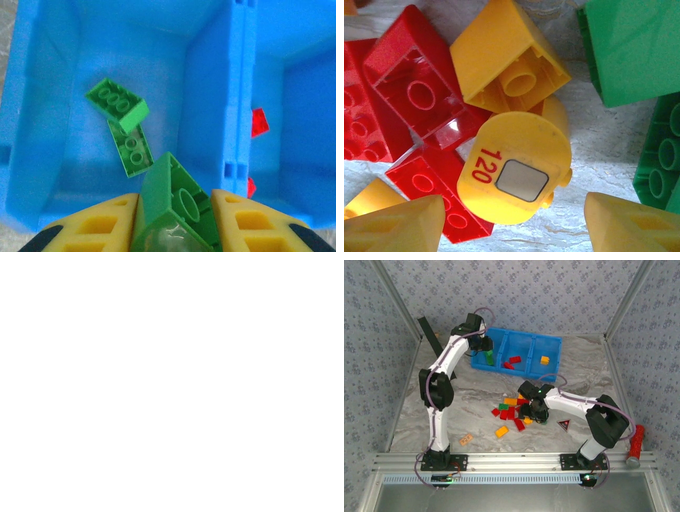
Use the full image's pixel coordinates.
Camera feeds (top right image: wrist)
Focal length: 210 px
1. Which way is the upturned yellow-orange brick @ (506, 58) from the fingertips, left or right, and how far?
Left: 0.3 cm.
